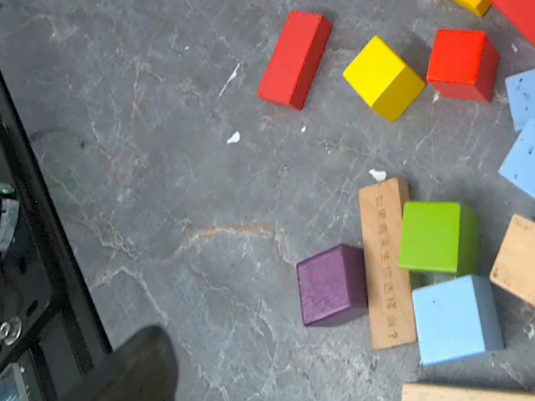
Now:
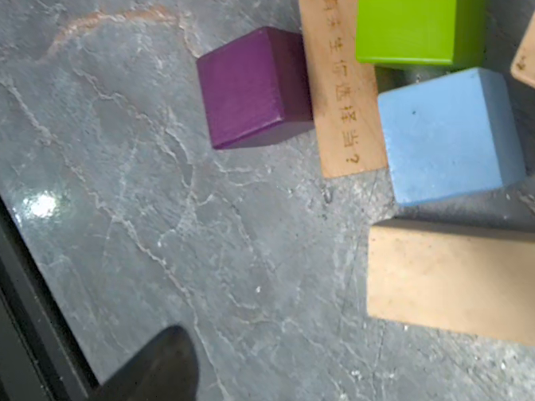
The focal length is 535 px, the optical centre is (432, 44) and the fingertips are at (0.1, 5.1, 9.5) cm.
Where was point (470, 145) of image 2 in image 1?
[467, 326]
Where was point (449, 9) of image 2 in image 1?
[455, 237]
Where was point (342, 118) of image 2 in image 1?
[387, 307]
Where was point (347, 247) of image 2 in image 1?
out of view
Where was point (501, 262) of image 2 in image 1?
out of view
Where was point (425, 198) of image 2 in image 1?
[438, 361]
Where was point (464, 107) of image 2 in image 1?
[464, 300]
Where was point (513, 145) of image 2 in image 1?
[495, 327]
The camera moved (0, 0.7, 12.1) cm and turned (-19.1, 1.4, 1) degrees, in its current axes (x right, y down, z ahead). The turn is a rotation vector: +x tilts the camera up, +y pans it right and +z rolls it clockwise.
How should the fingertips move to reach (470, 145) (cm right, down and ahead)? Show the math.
Match in image 1: (467, 326)
Lens distortion: small, but non-square pixels can throw off triangulation
Estimated depth ≈ 13.5 cm
Right of the camera ≈ 1.0 cm
Down from the camera ≈ 2.4 cm
From the fingertips = (right, down, depth) - fingertips = (1.0, 2.4, 13.5) - (0.1, 5.1, 9.5) = (0.9, -2.7, 4.0) cm
Between the fingers? no
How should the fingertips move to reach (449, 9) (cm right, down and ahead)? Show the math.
Match in image 1: (455, 237)
Lens distortion: small, but non-square pixels can throw off triangulation
Estimated depth ≈ 14.1 cm
Right of the camera = (x - centre x) * depth / focal length = (449 - 432) * 14.1 / 535 = 0.4 cm
Down from the camera = (y - centre y) * depth / focal length = (9 - 44) * 14.1 / 535 = -0.9 cm
From the fingertips = (right, down, depth) - fingertips = (0.4, -0.9, 14.1) - (0.1, 5.1, 9.5) = (0.3, -6.0, 4.6) cm
Between the fingers? no
